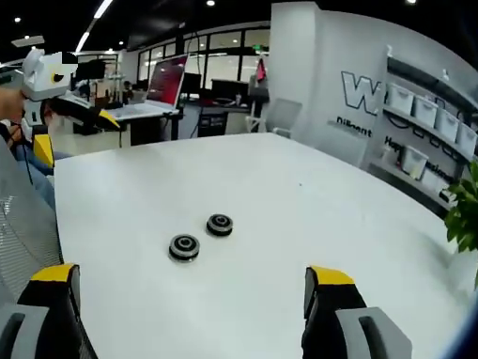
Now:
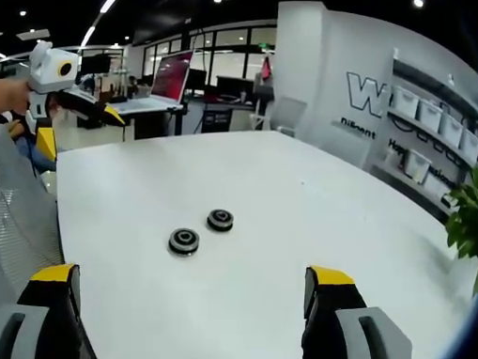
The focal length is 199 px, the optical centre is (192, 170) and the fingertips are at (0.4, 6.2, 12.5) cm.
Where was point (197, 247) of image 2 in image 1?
[198, 253]
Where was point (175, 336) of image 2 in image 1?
[177, 340]
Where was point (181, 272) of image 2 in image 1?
[181, 276]
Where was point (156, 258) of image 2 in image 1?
[156, 264]
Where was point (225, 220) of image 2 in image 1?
[225, 225]
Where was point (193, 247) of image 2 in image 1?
[194, 253]
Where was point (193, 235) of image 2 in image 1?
[194, 241]
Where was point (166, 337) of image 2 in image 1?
[169, 342]
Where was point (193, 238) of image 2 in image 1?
[194, 244]
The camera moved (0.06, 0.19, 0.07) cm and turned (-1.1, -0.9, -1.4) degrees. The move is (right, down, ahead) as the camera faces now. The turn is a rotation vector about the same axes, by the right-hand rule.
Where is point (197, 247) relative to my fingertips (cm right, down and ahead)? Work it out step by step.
Same point in image 1: (198, 253)
Lens distortion: small
With the camera's turn undone = (198, 253) rotated by (1.1, 0.9, 1.4) degrees = (199, 249)
Parallax in x = 199 - 197 = 2 px, too small to triangulate
Depth by eye ≈ 26.9 cm
Right of the camera ≈ 0.7 cm
Down from the camera ≈ 11.0 cm
Offset = (right, down, depth) - fingertips = (0.7, 11.0, 26.9) - (0.4, 6.2, 12.5) = (0.3, 4.8, 14.4) cm
Between the fingers? no
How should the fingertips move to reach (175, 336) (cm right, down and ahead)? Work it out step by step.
Same point in image 1: (177, 340)
Lens distortion: too large to triangulate
Depth by eye ≈ 15.1 cm
Right of the camera ≈ -1.8 cm
Down from the camera ≈ 17.0 cm
Offset = (right, down, depth) - fingertips = (-1.8, 17.0, 15.1) - (0.4, 6.2, 12.5) = (-2.2, 10.8, 2.6) cm
Between the fingers? no
